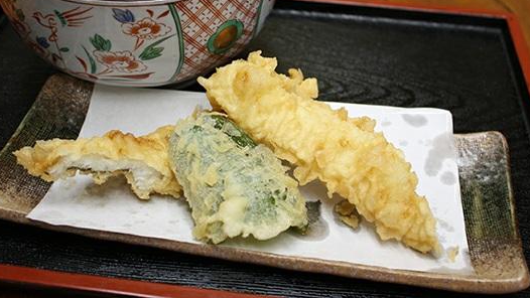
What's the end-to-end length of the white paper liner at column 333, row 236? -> It's about 6.9 inches long.
